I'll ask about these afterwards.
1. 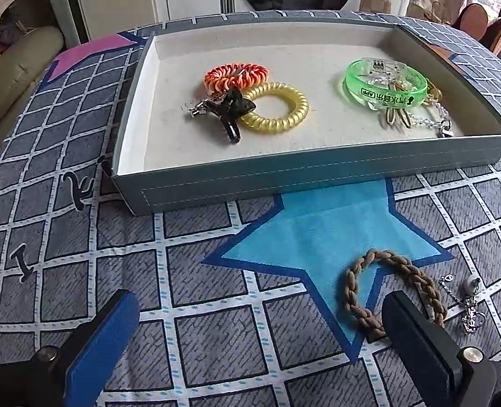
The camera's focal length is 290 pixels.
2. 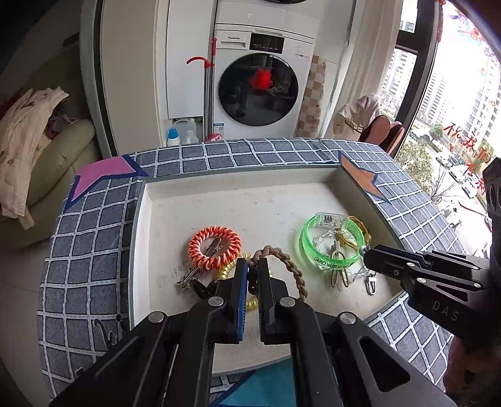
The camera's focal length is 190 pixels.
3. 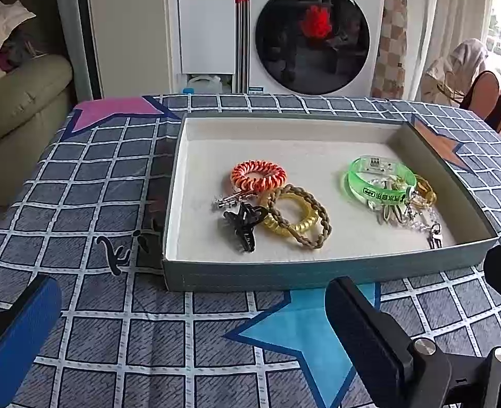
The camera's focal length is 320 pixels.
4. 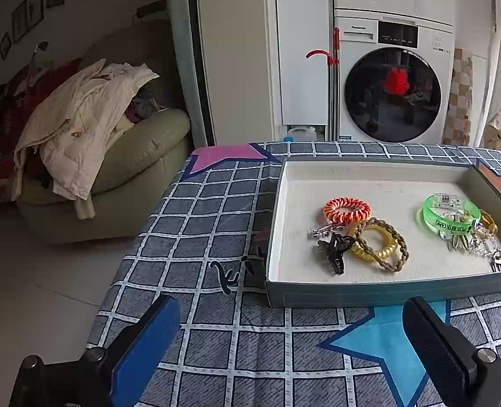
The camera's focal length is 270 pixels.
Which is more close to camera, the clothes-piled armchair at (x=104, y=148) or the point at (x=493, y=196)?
the point at (x=493, y=196)
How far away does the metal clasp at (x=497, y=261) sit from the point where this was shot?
189 mm
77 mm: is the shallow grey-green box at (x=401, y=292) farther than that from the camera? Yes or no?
yes
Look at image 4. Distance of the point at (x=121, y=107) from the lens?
925 mm
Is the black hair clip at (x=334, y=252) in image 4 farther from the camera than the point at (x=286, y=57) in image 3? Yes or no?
no
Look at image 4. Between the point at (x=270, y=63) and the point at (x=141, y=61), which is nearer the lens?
the point at (x=270, y=63)
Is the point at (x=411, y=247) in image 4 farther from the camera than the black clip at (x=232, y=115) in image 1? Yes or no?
yes
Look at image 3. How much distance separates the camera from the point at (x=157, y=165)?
328 mm
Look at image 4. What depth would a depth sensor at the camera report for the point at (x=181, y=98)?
1144 mm
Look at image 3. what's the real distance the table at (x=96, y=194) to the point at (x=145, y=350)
172 mm
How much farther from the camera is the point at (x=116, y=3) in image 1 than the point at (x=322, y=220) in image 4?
430 mm
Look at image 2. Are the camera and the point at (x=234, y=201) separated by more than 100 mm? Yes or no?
yes
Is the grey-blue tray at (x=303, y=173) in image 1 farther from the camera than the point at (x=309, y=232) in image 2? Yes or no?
no
